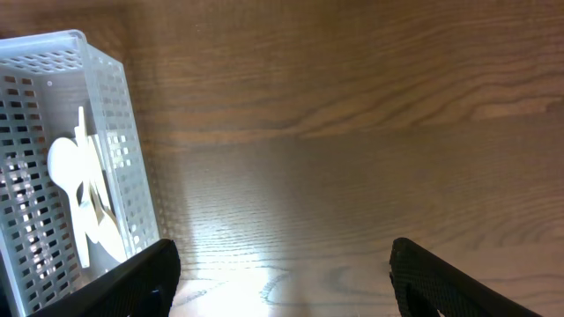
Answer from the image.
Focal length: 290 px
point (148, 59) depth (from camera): 34.4 cm
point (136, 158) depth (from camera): 33.8 cm
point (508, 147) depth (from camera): 37.5 cm
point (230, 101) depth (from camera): 35.4 cm
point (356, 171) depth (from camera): 37.2 cm
